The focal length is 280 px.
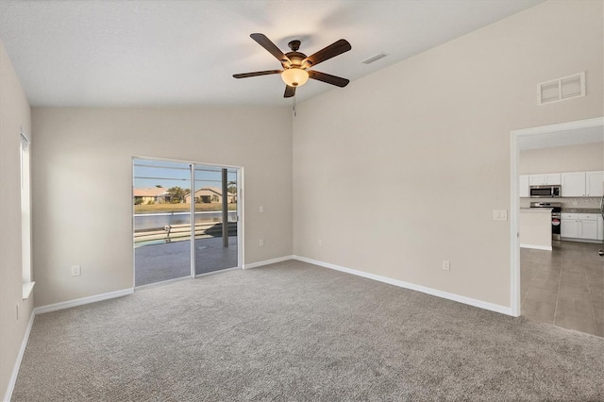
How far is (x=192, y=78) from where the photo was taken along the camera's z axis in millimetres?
3553

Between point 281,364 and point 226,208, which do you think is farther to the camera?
point 226,208

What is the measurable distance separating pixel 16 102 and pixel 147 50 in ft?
4.24

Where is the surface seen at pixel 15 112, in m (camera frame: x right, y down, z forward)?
(-2.61, -0.80, 2.57)

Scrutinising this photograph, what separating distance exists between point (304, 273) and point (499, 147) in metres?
3.50

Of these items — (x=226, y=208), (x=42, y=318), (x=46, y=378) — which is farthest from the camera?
(x=226, y=208)

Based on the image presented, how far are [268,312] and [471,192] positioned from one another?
117 inches

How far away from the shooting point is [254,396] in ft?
6.51

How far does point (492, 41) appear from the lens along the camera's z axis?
3.38 metres

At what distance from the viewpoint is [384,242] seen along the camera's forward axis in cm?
459

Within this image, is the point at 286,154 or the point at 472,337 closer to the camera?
the point at 472,337

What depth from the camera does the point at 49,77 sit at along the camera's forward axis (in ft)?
9.23

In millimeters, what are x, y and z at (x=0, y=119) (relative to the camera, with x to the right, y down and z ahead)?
(-2156, -584, 2020)

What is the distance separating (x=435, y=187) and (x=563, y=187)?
23.1 ft

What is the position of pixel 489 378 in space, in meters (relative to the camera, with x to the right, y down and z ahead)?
(1.43, 1.35, 2.15)

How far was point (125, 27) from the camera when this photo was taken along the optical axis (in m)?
2.28

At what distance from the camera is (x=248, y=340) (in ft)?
9.12

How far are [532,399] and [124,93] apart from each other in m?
4.96

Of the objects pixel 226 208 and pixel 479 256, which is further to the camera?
pixel 226 208

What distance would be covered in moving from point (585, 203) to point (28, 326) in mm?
12266

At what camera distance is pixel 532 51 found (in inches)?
122

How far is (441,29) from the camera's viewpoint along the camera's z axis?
3365 millimetres

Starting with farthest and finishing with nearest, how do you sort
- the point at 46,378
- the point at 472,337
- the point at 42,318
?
the point at 42,318
the point at 472,337
the point at 46,378
